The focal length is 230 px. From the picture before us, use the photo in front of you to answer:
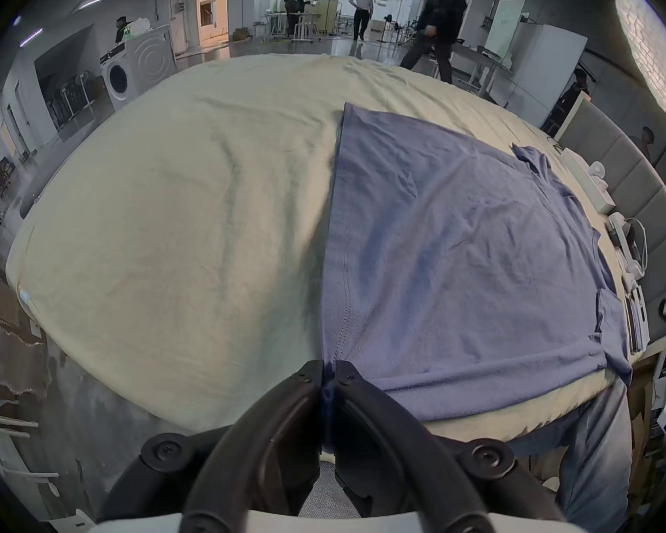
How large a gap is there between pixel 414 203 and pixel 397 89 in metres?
0.475

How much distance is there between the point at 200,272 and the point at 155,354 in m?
0.087

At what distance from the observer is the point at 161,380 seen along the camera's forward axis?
0.137m

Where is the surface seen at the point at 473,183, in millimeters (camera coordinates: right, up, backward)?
(217, 130, -290)

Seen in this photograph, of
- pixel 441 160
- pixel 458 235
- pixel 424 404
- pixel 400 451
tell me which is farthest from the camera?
pixel 441 160

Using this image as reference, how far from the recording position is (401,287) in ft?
0.646

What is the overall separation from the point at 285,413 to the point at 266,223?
0.186 metres

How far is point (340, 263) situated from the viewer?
0.655 feet

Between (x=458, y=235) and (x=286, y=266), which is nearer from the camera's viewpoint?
(x=286, y=266)

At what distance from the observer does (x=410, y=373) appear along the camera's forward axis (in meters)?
0.165

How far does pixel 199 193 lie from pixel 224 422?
24.0 cm

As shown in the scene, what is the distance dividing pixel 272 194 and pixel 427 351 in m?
0.221

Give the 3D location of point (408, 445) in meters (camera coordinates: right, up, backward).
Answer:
(0.021, -0.050, -0.047)

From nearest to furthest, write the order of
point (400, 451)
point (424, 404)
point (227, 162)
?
point (400, 451) → point (424, 404) → point (227, 162)

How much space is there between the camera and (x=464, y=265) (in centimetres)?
21.7

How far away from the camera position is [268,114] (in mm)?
328

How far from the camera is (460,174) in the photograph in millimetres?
293

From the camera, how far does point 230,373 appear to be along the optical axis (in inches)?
5.93

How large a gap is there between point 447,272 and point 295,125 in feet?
1.006

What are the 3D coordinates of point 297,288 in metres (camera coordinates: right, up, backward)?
(-0.030, -0.019, -0.188)

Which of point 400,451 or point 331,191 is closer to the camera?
point 400,451

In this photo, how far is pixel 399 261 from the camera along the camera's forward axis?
207 mm

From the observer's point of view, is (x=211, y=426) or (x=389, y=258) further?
(x=389, y=258)
